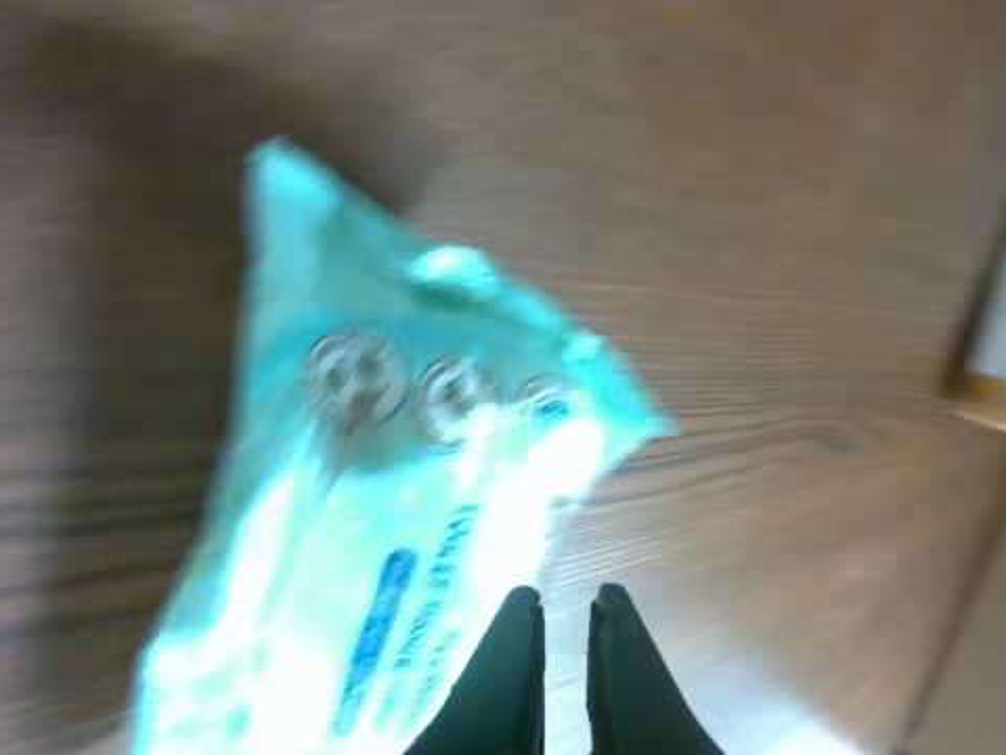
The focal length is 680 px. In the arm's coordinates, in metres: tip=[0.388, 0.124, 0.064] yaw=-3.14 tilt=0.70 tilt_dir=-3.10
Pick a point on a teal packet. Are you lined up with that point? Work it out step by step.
Teal packet: at (439, 410)
Spot straight below the gripper: (337, 434)
Offset right in the image ~ 0.001 m
Offset up in the image ~ 0.021 m
Image right, in the arm's axes = (cos(yaw), sin(yaw)) = (cos(-3.14), sin(-3.14)) = (-1.000, -0.002)
Image up, in the arm's axes = (-sin(yaw), cos(yaw)) = (0.002, -1.000)
Move = offset right * image right + offset up * image up = 0.001 * (-1.000, -0.002) + 0.021 * (0.002, -1.000) = (-0.001, -0.021) m
Goal = tip + move = (0.388, 0.124) + (-0.001, -0.021) = (0.387, 0.103) m
Distance to move = sqrt((-0.001)**2 + (-0.021)**2) = 0.021 m
Lined up (within 0.02 m)? 0.021 >= 0.02, so no
